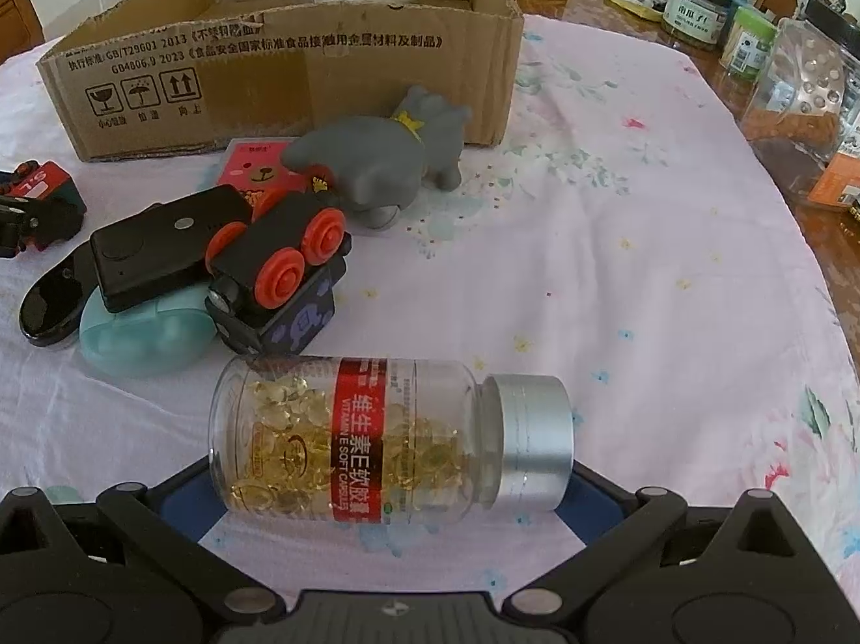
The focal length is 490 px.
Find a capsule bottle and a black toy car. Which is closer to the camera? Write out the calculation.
Capsule bottle: pixel (385, 439), depth: about 10.8 cm
Black toy car: pixel (281, 286), depth: about 13.8 cm
Depths: 10.8 < 13.8
Closer to the camera: capsule bottle
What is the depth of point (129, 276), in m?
0.149
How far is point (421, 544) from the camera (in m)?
0.137
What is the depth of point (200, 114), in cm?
21.4
